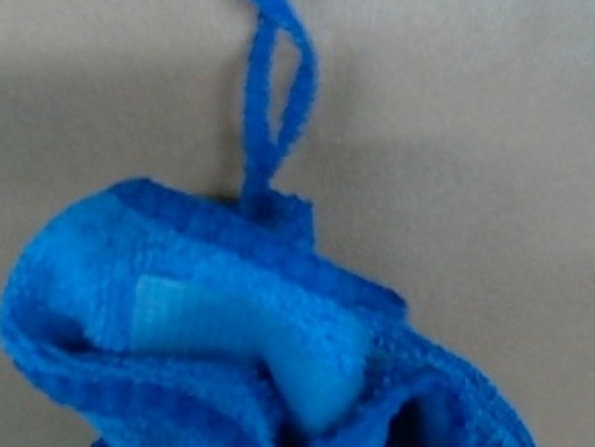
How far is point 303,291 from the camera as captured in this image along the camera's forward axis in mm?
122

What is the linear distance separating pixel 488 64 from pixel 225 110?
5.5 cm

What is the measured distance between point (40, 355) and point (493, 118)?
3.93 inches

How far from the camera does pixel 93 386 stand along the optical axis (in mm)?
119

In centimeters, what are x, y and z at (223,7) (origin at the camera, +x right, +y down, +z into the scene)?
(-1.5, -4.3, 15.8)

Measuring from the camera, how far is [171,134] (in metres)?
0.165

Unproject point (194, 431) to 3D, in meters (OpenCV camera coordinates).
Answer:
(-0.015, 0.030, 0.117)

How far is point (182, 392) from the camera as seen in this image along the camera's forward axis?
11.8 centimetres

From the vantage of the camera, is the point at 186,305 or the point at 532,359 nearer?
the point at 186,305

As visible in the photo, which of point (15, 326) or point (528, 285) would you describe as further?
point (528, 285)

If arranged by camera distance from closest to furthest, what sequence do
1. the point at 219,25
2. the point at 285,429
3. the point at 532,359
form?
the point at 285,429
the point at 219,25
the point at 532,359

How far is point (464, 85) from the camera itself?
16.3 centimetres

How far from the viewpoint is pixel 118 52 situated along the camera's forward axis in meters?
0.160

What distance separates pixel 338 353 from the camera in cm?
12.0

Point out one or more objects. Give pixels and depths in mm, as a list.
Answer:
- trash [276, 388]: 121 mm

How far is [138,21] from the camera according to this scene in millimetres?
159

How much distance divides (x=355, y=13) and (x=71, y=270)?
0.077 m

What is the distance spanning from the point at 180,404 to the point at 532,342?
3.65 inches
